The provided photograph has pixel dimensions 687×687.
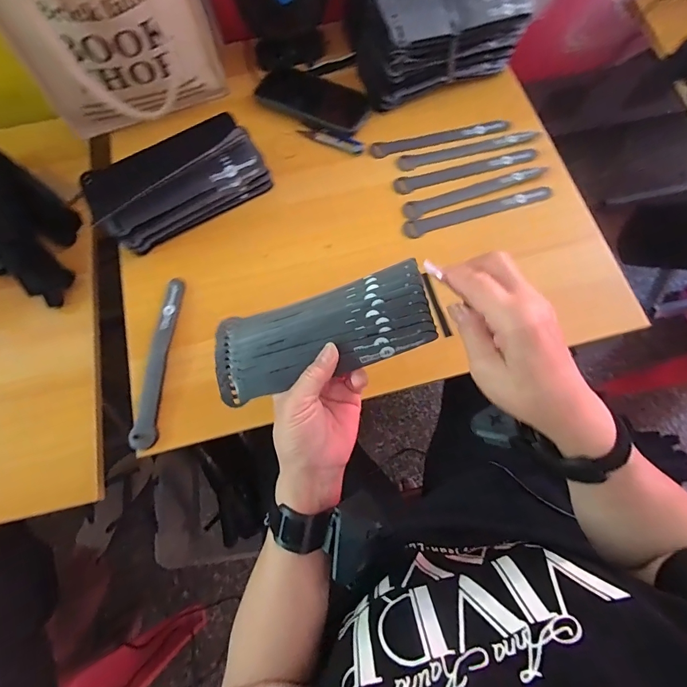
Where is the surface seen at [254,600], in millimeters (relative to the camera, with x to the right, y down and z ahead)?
(-79, 227, 351)

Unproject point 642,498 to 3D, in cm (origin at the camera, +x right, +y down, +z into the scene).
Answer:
(22.4, 11.6, 29.8)

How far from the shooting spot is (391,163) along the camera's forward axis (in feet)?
1.73

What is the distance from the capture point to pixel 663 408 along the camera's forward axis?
97.5cm

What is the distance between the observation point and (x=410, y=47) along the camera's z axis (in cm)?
47.9

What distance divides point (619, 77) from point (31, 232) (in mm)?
1418

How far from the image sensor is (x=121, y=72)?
0.47 metres

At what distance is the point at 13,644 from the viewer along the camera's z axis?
0.55m

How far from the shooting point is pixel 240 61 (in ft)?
1.91

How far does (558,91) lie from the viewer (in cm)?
86.1

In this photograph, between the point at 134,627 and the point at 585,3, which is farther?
the point at 134,627

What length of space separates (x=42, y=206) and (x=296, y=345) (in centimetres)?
45.8

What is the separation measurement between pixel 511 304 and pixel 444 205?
29.9 centimetres

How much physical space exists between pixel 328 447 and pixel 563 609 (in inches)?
7.56

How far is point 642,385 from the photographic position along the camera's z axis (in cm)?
89.4

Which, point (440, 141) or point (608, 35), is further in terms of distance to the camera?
point (608, 35)

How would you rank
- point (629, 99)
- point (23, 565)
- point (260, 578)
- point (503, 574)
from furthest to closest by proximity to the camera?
1. point (629, 99)
2. point (23, 565)
3. point (260, 578)
4. point (503, 574)

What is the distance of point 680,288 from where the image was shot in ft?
3.40

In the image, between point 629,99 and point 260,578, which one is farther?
point 629,99

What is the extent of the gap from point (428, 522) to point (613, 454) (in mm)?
299

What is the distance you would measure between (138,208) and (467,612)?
0.52 metres

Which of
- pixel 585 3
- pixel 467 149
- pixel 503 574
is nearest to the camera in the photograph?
pixel 503 574

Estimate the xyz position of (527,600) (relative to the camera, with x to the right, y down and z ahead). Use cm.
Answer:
(12.6, 17.6, 27.4)
